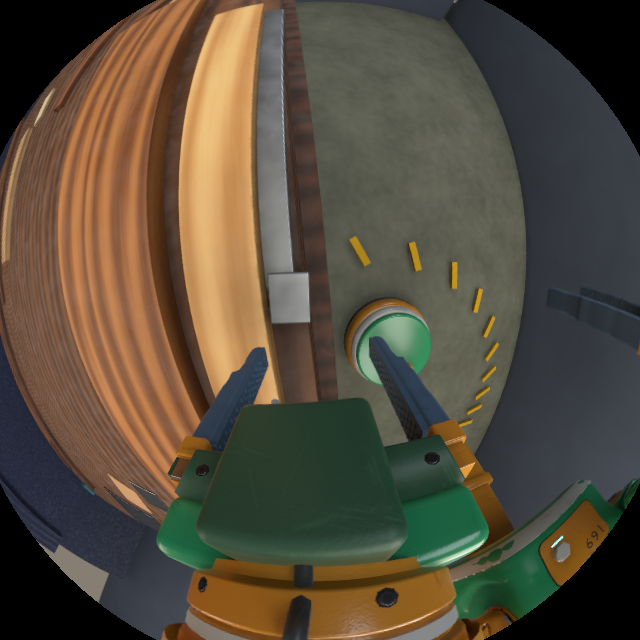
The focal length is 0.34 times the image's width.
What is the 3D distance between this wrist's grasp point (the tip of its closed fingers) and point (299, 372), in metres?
0.090

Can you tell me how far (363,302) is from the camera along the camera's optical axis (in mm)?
1023

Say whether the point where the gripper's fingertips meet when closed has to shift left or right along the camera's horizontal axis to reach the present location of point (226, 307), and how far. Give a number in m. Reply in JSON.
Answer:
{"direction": "left", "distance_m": 0.087}

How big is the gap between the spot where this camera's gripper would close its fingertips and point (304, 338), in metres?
0.069

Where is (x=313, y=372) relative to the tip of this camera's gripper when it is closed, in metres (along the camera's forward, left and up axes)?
(0.080, 0.006, -0.036)

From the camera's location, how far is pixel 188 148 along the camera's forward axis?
0.465 feet

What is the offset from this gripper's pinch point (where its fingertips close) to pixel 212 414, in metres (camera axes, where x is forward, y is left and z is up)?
(-0.079, 0.049, -0.020)

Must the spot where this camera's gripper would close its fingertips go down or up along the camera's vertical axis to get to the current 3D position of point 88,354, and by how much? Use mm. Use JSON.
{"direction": "down", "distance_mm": 31}

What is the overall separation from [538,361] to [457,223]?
1068 millimetres

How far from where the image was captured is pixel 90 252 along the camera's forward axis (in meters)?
0.158

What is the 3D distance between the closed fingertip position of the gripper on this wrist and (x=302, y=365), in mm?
84

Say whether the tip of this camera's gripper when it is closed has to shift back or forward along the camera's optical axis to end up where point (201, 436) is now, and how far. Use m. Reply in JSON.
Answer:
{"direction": "back", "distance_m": 0.094}

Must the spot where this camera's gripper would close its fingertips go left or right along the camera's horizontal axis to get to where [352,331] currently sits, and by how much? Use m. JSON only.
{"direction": "right", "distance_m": 0.146}

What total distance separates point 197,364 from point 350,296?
844mm

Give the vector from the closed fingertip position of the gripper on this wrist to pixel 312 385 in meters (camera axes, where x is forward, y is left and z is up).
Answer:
(0.086, 0.007, -0.054)

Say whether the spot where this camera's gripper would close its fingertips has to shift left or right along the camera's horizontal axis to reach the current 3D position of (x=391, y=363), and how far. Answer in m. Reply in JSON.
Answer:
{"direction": "right", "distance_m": 0.044}

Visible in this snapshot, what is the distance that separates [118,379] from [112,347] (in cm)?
5.5

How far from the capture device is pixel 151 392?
218 mm

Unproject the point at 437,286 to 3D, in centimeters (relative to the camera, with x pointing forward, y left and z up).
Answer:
(100.2, -60.9, 17.4)

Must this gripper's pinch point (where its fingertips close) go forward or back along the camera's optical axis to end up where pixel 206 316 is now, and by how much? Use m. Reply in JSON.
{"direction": "forward", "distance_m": 0.029}
